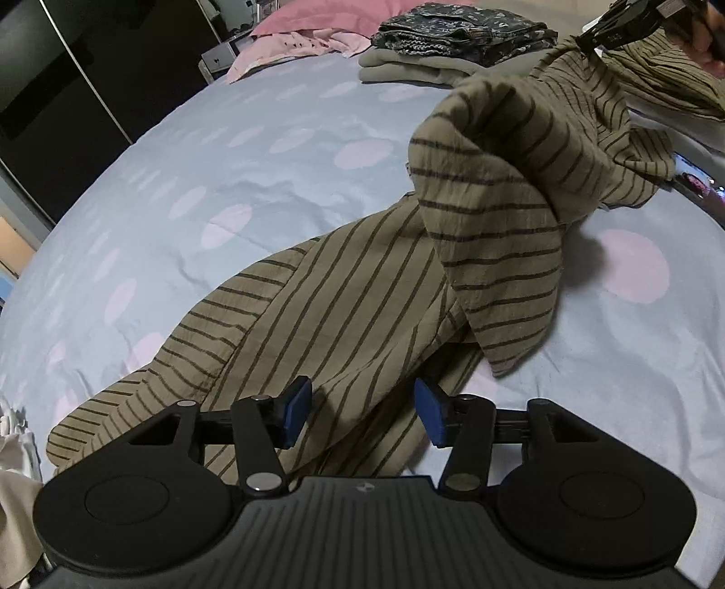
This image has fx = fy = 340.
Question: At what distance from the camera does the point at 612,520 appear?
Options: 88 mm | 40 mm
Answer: 40 mm

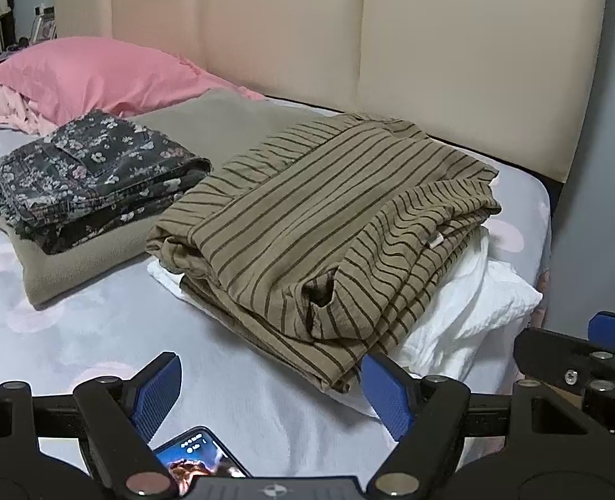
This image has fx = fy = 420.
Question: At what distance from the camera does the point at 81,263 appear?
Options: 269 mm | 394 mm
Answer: 394 mm

